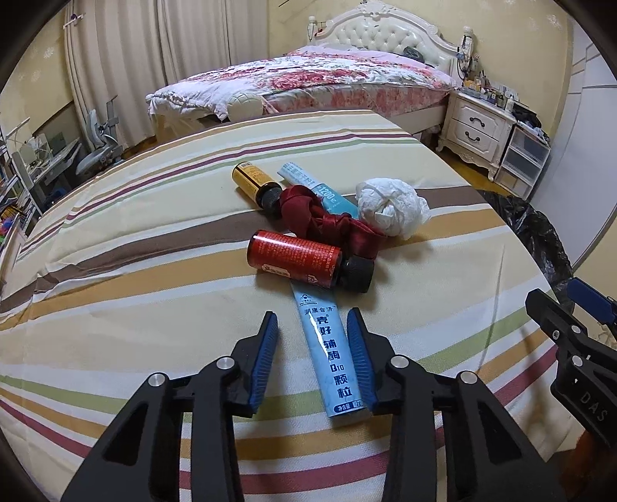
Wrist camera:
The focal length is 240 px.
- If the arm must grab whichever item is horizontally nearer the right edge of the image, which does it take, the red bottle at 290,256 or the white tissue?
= the white tissue
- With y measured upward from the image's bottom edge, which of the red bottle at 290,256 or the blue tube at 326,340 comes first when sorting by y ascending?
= the blue tube
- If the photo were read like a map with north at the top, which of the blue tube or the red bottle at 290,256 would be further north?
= the red bottle
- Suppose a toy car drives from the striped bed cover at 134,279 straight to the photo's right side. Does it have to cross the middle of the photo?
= yes
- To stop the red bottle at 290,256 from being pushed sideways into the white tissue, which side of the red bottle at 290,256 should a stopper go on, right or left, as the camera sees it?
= right
